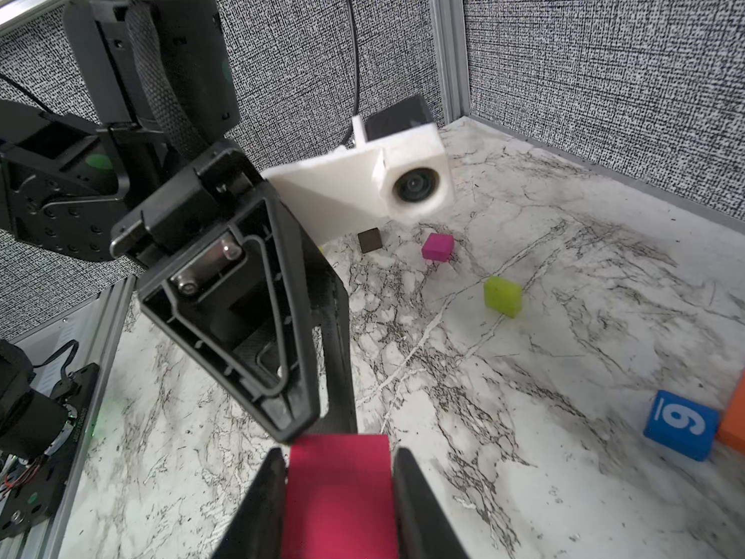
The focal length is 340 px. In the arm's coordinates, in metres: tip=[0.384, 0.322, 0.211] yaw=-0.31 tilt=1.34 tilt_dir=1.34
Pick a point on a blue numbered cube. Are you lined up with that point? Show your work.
Blue numbered cube: pixel (680, 425)
Where the gripper would land if it went straight down: (338, 468)
Offset right in the image ≈ 0.179 m
Offset up in the image ≈ 0.066 m
Image right, in the arm's axes = (cos(yaw), sin(yaw)) = (cos(-0.31), sin(-0.31)) = (0.952, -0.305)
Image up, in the arm's axes = (-sin(yaw), cos(yaw)) = (0.305, 0.952)
Move = offset right · image right + offset up · image up = 0.179 · (0.952, -0.305) + 0.066 · (0.305, 0.952) = (0.191, 0.008) m
Goal = tip + move = (0.384, 0.322) + (0.191, 0.008) = (0.575, 0.330) m
Distance to move = √(0.191² + 0.008²) = 0.191 m
Lined up (within 0.02 m)? 0.191 ≥ 0.02, so no
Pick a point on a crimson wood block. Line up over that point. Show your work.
Crimson wood block: pixel (338, 497)
Where the gripper would land if it went straight down: (338, 468)
Offset right in the image ≈ -0.001 m
Offset up in the image ≈ -0.007 m
Image right, in the arm's axes = (cos(yaw), sin(yaw)) = (cos(-0.31), sin(-0.31)) = (0.952, -0.305)
Image up, in the arm's axes = (-sin(yaw), cos(yaw)) = (0.305, 0.952)
Move = offset right · image right + offset up · image up = -0.001 · (0.952, -0.305) + (-0.007) · (0.305, 0.952) = (-0.003, -0.006) m
Goal = tip + move = (0.384, 0.322) + (-0.003, -0.006) = (0.381, 0.316) m
Distance to move = √((-0.003)² + (-0.006)²) = 0.007 m
Lined up to begin with (within 0.02 m)? 0.007 < 0.02, so yes
